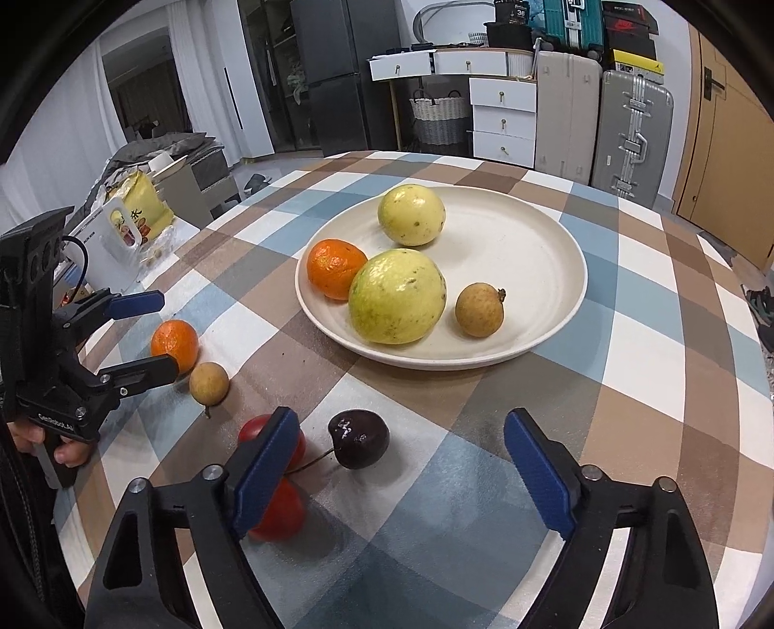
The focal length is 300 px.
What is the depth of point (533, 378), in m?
0.177
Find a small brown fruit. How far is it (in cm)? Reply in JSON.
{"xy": [479, 309], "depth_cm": 17.6}
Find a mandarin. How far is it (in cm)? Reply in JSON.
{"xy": [336, 268], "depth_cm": 20.6}
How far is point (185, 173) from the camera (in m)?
1.041
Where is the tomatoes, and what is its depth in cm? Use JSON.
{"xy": [276, 507], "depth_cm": 11.4}
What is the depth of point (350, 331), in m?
0.209
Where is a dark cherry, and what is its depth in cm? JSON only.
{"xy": [359, 438], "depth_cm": 14.2}
